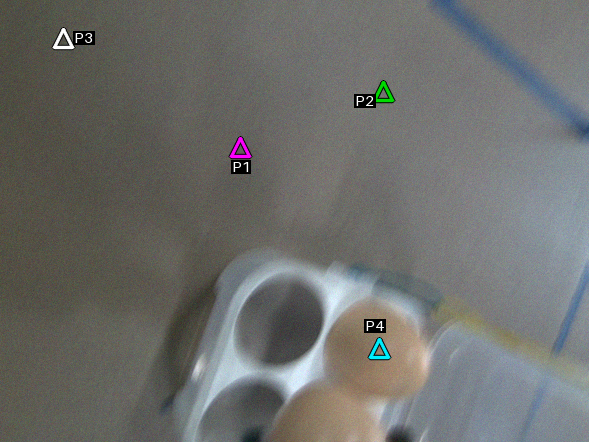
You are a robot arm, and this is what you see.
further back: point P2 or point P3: point P2
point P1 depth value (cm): 20.0
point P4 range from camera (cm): 18.7
